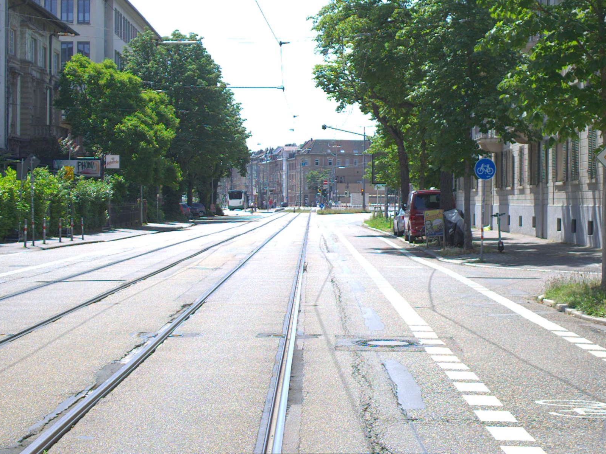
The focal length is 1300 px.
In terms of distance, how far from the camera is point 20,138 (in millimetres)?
73897

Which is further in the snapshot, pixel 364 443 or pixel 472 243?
pixel 472 243

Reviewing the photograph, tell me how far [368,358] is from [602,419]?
12.6 feet

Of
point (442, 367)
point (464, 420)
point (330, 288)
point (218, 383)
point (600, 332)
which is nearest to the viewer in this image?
point (464, 420)

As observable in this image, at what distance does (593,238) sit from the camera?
136ft

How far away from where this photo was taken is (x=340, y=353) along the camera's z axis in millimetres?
13347

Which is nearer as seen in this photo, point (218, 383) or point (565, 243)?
point (218, 383)

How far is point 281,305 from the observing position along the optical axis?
62.6ft

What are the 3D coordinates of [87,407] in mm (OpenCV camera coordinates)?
(-1643, 1363, 9907)

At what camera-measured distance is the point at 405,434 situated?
8.66 meters

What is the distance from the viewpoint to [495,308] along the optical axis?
19.0m

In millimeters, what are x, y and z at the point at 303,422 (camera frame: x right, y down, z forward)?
(4, 1369, 9126)

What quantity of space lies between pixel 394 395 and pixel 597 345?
16.0 feet

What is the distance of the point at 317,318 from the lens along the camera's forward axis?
17142 millimetres

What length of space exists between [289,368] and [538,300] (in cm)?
943

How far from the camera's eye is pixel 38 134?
253ft

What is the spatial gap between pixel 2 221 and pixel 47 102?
3703 centimetres

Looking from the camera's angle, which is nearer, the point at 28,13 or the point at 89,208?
the point at 89,208

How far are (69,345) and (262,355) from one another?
2232 millimetres

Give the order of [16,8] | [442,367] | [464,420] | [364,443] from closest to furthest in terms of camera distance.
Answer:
[364,443]
[464,420]
[442,367]
[16,8]

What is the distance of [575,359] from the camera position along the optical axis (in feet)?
43.5

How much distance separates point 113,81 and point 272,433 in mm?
71811

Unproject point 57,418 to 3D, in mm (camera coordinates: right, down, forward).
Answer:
(-1764, 1365, 9335)
